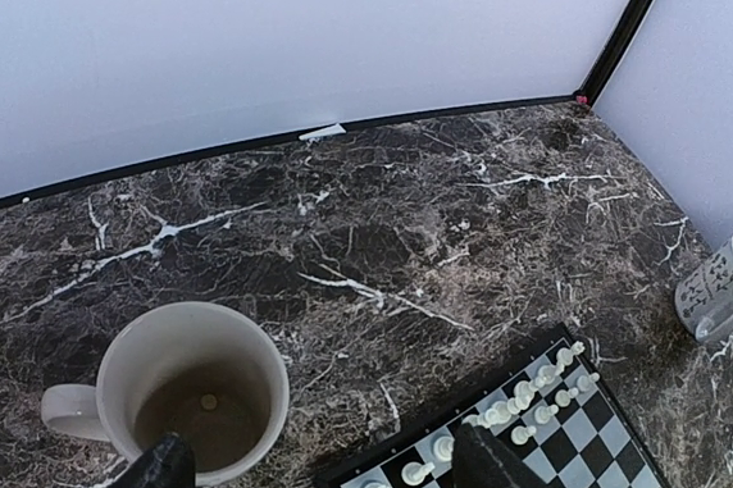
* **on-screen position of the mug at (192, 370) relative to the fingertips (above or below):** above
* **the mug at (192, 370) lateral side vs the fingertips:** left
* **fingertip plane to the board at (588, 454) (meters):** 0.13
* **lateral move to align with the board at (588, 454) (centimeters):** 24 right
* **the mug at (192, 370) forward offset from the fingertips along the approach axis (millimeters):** 143
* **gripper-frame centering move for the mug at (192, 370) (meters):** 0.08 left and 0.11 down
